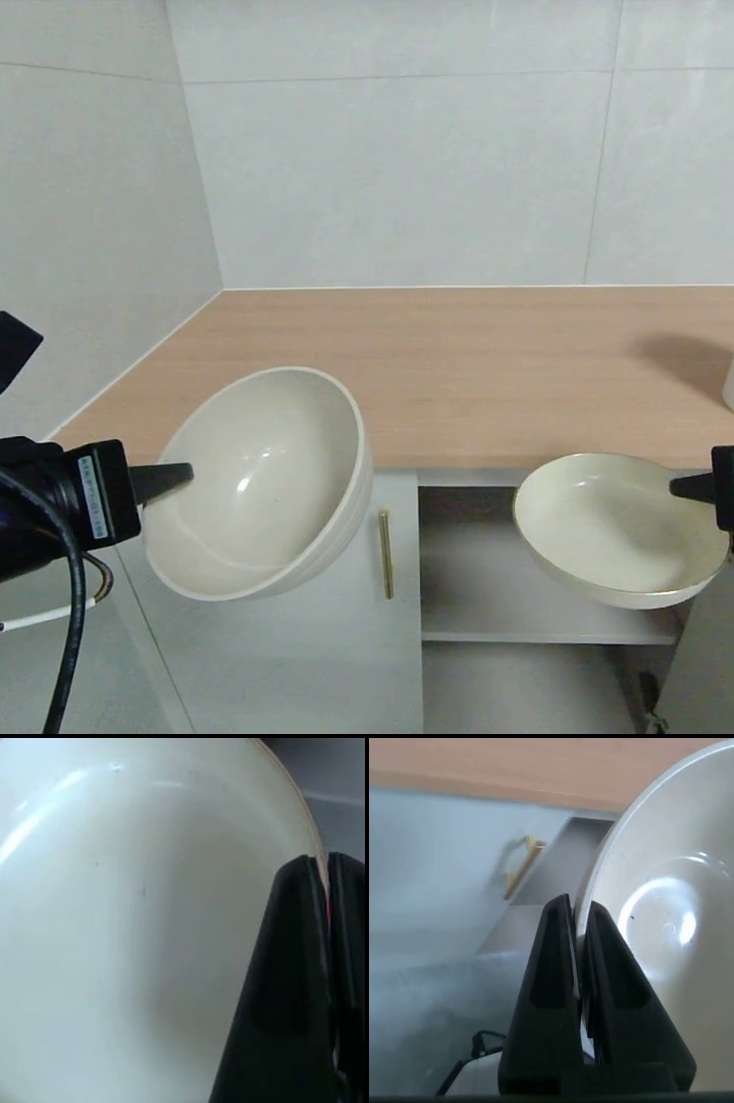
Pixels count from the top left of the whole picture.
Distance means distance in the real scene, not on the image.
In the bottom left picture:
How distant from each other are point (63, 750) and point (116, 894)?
5.2 cm

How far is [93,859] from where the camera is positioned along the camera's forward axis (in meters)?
0.196

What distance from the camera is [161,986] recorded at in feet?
0.598

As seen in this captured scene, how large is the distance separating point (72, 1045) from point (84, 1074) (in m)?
0.010

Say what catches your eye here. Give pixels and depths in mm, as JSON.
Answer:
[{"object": "dish", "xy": [89, 920], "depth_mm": 195}]

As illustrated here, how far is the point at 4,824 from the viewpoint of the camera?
0.658 feet

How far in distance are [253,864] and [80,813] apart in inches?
2.67

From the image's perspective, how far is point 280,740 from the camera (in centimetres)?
61.7

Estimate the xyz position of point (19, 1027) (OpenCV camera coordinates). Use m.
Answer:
(-0.053, 0.036, 0.198)

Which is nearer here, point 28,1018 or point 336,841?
point 28,1018

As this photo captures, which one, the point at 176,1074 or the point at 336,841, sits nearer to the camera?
the point at 176,1074

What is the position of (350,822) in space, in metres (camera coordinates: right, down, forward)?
(0.264, -0.154, 0.818)

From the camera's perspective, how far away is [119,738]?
0.185 m

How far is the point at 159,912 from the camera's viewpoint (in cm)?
18.5

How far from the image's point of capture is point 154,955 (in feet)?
0.605

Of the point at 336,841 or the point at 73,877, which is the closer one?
the point at 73,877

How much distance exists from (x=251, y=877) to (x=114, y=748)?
66 millimetres

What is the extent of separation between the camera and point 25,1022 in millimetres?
198
